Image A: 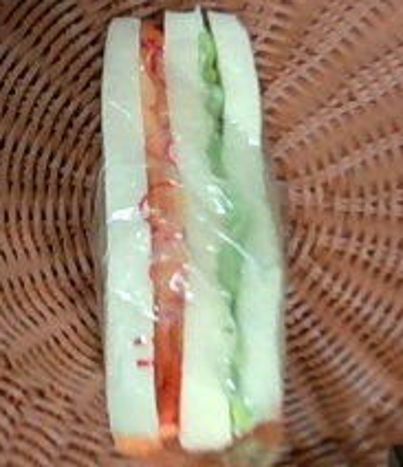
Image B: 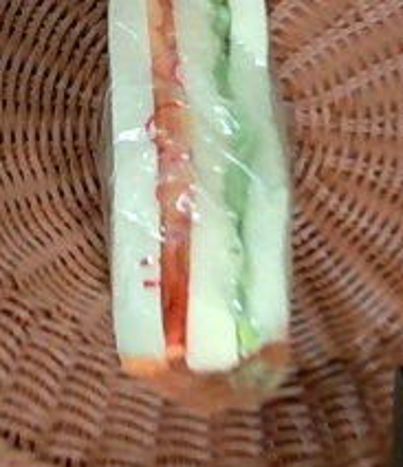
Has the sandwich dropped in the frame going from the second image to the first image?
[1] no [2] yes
2
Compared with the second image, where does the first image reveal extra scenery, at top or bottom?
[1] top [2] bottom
1
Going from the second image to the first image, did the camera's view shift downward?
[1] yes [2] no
2
